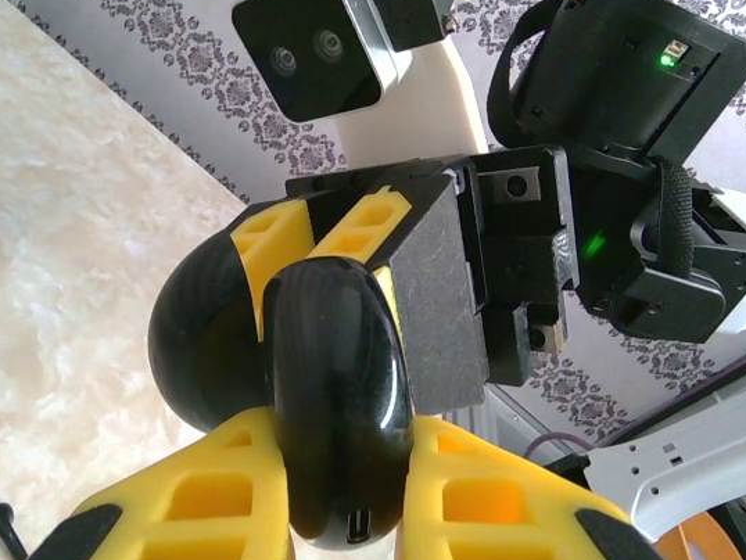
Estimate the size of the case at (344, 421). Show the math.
Actual span: about 4.1 cm
Opposite edges: (323, 256), (360, 540)
Span in the image = sqrt((360 - 323)^2 + (540 - 256)^2) = 286 px
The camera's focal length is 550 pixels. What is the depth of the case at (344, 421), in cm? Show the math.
Depth = focal length * actual span / span in the image = 550 * 4.1 / 286 = 7.9 cm
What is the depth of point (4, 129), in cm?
46.3
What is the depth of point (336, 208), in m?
0.17
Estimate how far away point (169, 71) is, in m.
0.67
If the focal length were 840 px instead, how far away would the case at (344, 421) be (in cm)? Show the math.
Depth = focal length * actual span / span in the image = 840 * 4.1 / 286 = 12.0 cm
